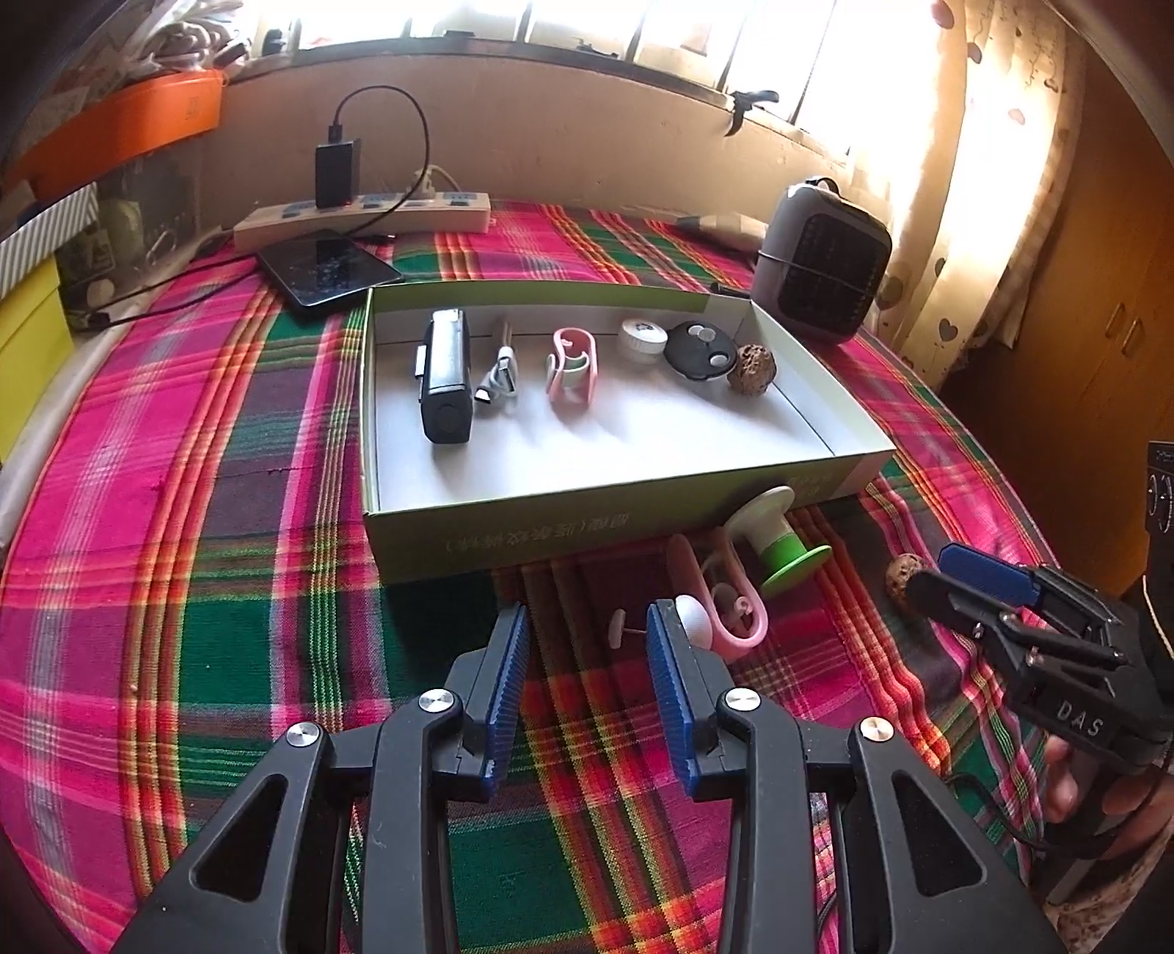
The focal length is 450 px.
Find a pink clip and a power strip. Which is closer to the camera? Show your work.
Pink clip: at (572, 369), depth: about 21.2 cm
Power strip: at (454, 210), depth: about 33.4 cm
Depths: 21.2 < 33.4
Closer to the camera: pink clip
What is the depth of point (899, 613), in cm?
17.2
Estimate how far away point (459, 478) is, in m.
0.166
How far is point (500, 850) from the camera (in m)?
0.091
